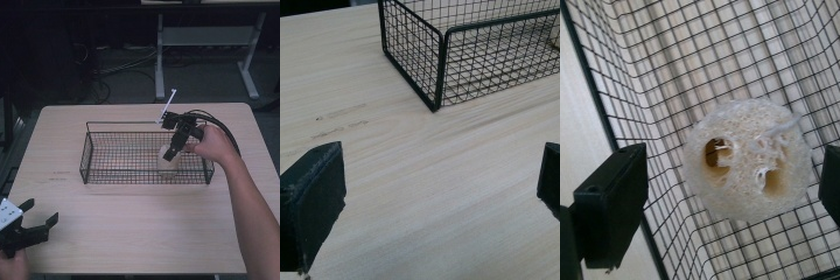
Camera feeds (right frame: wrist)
Input: Is the loofah at x=748, y=159 small enough across to fit a 1 in opening?
Output: No.
